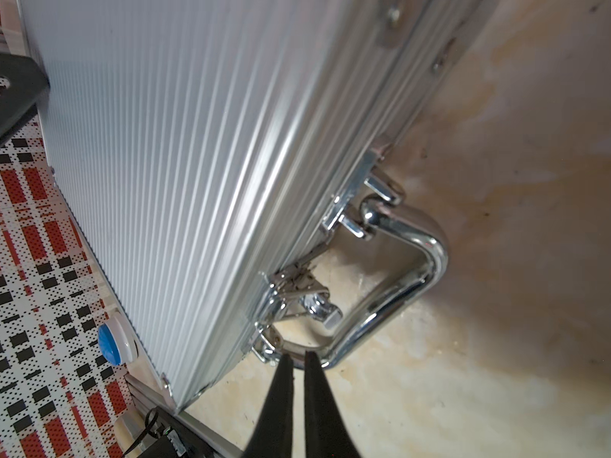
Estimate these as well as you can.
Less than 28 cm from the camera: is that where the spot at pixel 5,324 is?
No
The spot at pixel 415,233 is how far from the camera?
Approximately 8.2 cm
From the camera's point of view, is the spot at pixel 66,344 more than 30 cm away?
Yes
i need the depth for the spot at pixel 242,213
Approximately 6.8 cm
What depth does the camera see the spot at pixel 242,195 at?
Approximately 6.6 cm
